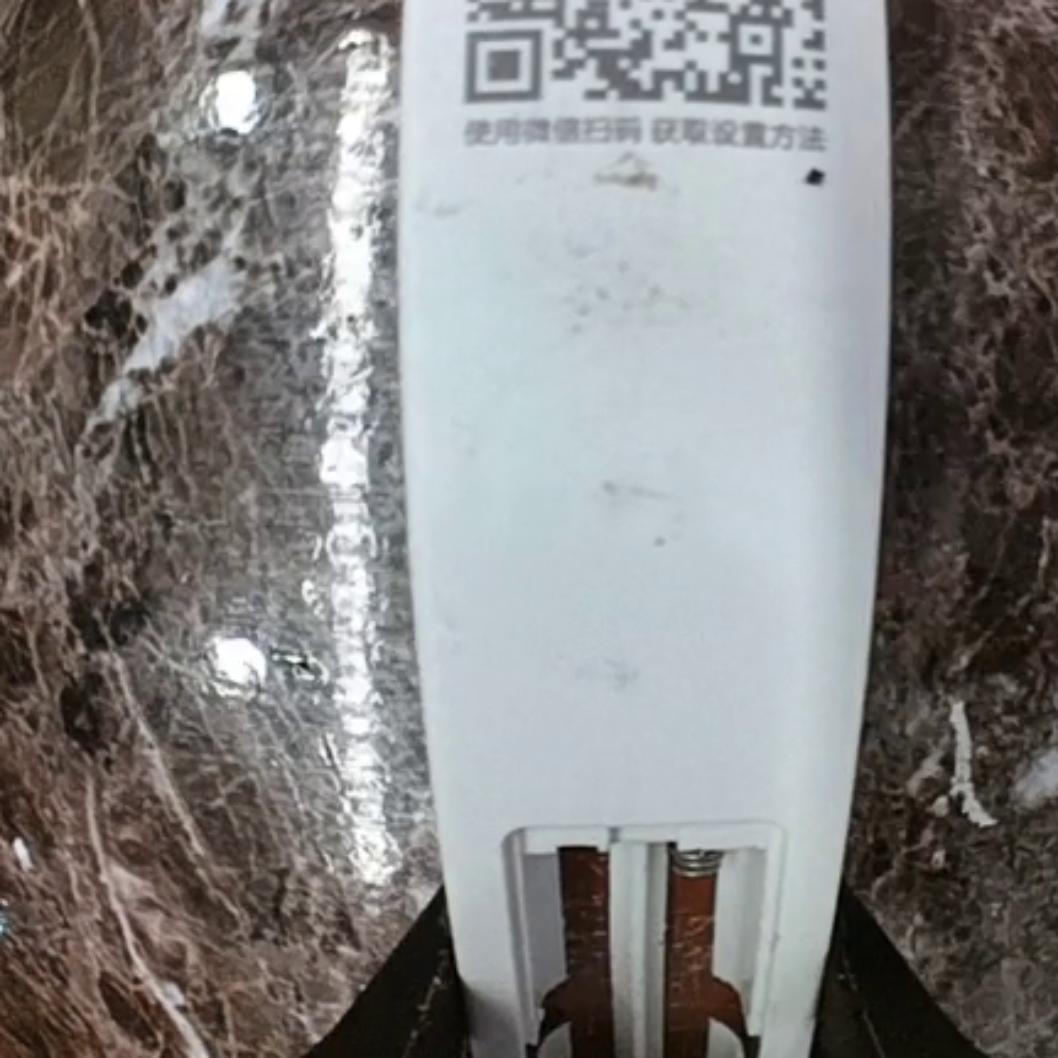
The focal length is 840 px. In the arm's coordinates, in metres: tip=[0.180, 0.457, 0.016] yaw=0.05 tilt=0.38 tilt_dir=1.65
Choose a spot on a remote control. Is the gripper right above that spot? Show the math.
Remote control: pixel (637, 499)
Where the gripper would land: (640, 902)
Error right in the picture ≈ 0.001 m
Error up in the picture ≈ 0.052 m
Picture right, in the arm's axes = (cos(yaw), sin(yaw)) = (cos(0.05), sin(0.05)) = (0.999, 0.050)
Picture up, in the arm's axes = (-sin(yaw), cos(yaw)) = (-0.050, 0.999)
Move = error right × picture right + error up × picture up = 0.001 × (0.999, 0.050) + 0.052 × (-0.050, 0.999) = (-0.002, 0.052) m
Target = tip + move = (0.180, 0.457) + (-0.002, 0.052) = (0.178, 0.509) m
Length of the move = √((-0.002)² + 0.052²) = 0.052 m
Lined up (within 0.02 m)? 0.052 ≥ 0.02, so no
